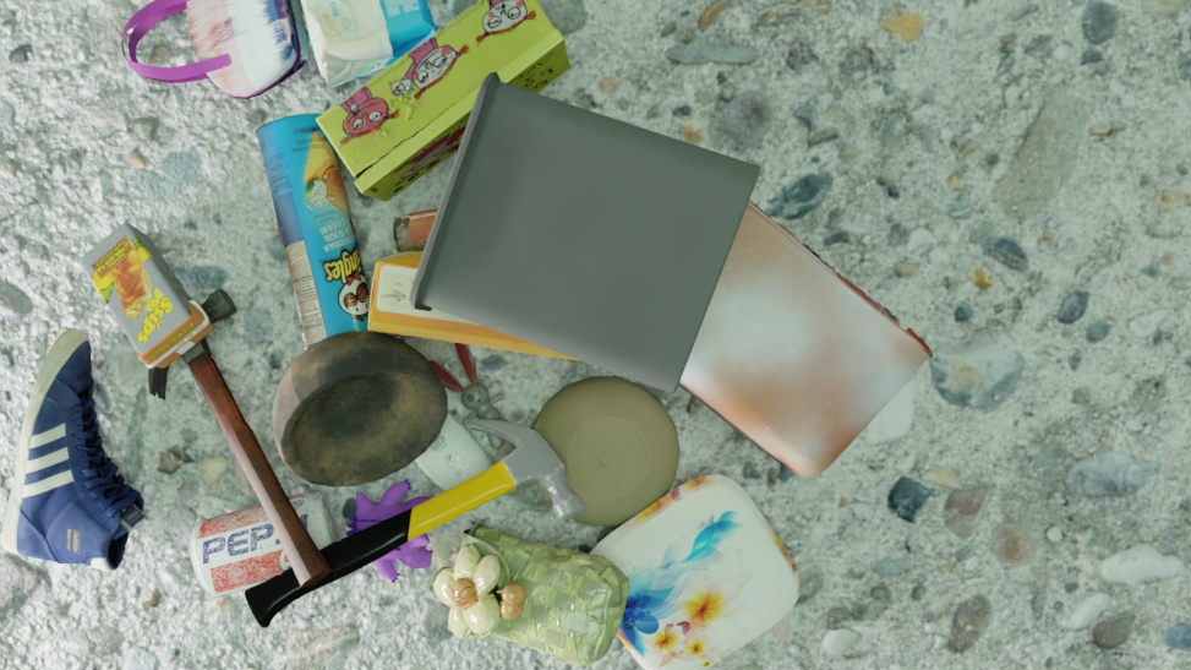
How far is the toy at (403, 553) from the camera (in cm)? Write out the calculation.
Opposite edges: (394, 483), (394, 581)
Physical span parallel to the image plane ≈ 9.8 cm
Span in pixels = 581 - 483 = 98 px
Focal length ≈ 1120 px
Depth = focal length × physical span / span in pixels = 1120 × 9.8 / 98 = 112.0 cm
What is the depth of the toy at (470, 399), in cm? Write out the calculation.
Opposite edges: (453, 345), (507, 453)
Physical span parallel to the image plane ≈ 11.9 cm
Span in pixels = √((507 - 453)² + (453 - 345)²) = 121 px
Depth = focal length × physical span / span in pixels = 1120 × 11.9 / 121 = 110.1 cm
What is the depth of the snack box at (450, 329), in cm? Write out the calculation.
Opposite edges: (368, 327), (568, 356)
Physical span parallel to the image plane ≈ 18.7 cm
Span in pixels = √((568 - 368)² + (356 - 327)²) = 202 px
Depth = focal length × physical span / span in pixels = 1120 × 18.7 / 202 = 103.7 cm
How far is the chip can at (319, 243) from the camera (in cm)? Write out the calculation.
Opposite edges: (288, 116), (340, 334)
Physical span parallel to the image plane ≈ 21.3 cm
Span in pixels = √((340 - 288)² + (334 - 116)²) = 224 px
Depth = focal length × physical span / span in pixels = 1120 × 21.3 / 224 = 106.5 cm
